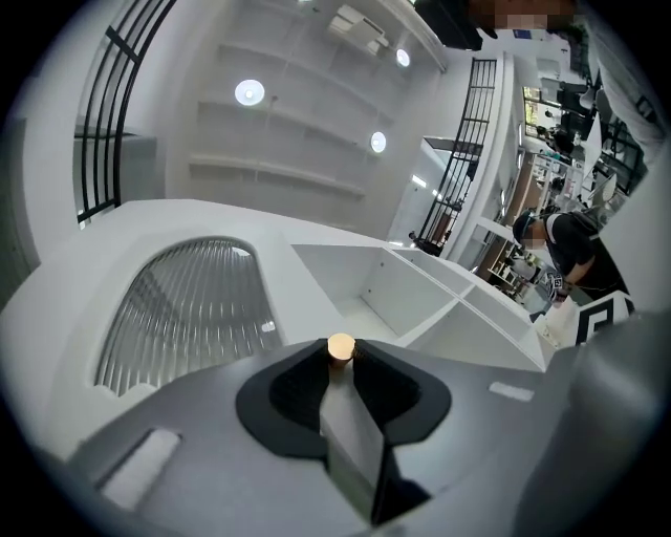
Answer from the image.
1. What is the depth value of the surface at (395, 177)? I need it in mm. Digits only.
4425
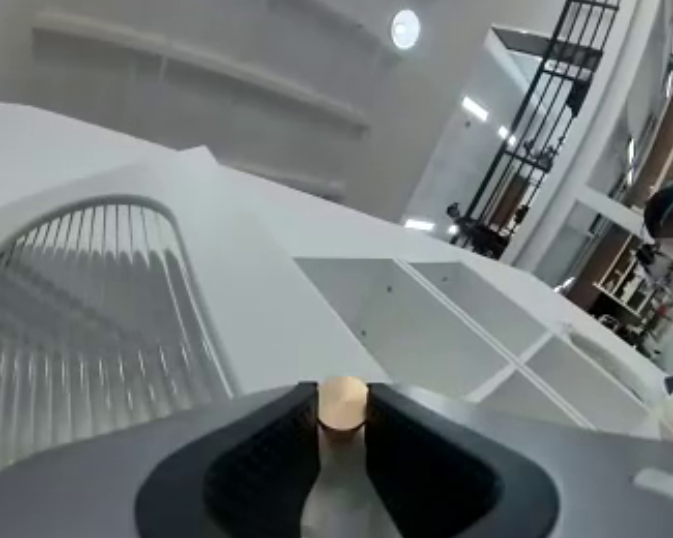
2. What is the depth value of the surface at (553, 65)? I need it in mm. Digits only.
3254
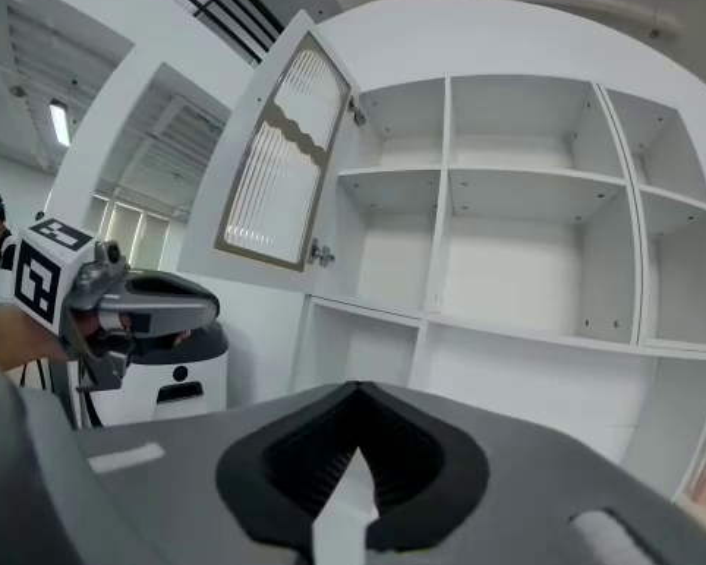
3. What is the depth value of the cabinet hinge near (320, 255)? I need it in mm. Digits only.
521
